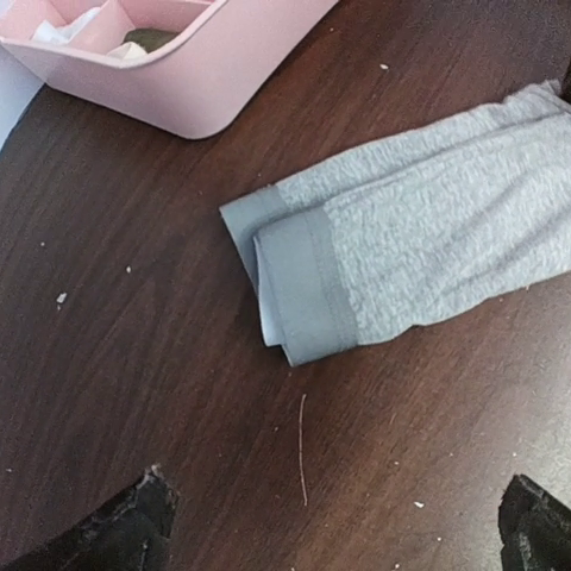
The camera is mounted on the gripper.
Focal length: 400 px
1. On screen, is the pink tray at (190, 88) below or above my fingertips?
above
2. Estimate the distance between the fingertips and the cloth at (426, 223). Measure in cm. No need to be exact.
13
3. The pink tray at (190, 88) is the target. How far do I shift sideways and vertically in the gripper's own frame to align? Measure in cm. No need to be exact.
left by 7, up by 11
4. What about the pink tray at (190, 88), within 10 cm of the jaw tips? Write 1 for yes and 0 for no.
0
